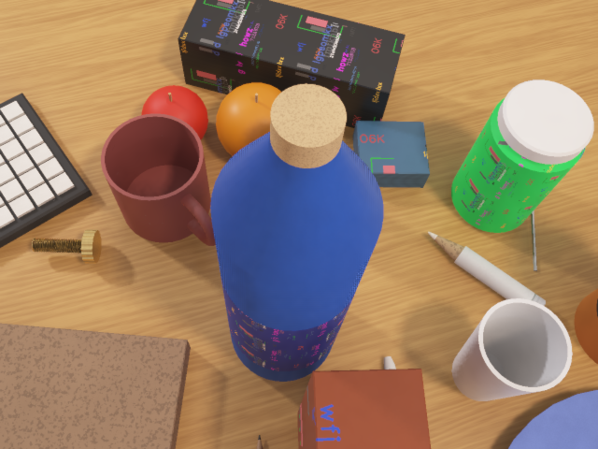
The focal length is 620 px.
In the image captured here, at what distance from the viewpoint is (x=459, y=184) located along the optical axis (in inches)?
21.99

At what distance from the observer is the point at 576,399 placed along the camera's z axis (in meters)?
0.49

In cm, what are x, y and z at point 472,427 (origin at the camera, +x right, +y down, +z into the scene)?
(14.0, 16.3, 49.9)

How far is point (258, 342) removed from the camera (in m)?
0.41

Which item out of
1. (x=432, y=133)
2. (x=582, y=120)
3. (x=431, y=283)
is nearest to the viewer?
(x=582, y=120)

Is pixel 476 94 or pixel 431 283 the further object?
pixel 476 94

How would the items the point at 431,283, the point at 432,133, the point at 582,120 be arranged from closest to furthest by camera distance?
the point at 582,120, the point at 431,283, the point at 432,133

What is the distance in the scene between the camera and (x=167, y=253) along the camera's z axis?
547 millimetres

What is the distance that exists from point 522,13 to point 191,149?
1.358ft

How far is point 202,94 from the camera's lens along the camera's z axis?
0.62 meters

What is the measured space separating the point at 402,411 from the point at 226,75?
1.228 ft

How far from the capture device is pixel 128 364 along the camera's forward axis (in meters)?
0.48

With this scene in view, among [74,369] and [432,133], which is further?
[432,133]

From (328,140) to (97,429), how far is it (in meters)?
0.33

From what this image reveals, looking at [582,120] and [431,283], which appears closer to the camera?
[582,120]

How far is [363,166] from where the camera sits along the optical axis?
300mm

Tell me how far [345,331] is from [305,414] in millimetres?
126

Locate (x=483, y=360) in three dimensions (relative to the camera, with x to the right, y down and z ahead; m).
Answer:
(0.126, 0.093, 0.423)

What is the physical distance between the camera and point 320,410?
0.34 m

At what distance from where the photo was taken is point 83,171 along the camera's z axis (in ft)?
1.89

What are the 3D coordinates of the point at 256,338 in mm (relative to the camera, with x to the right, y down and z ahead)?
(-27, 73, 400)

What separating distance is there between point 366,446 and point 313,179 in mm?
160

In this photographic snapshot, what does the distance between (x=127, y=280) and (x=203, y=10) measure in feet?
0.85
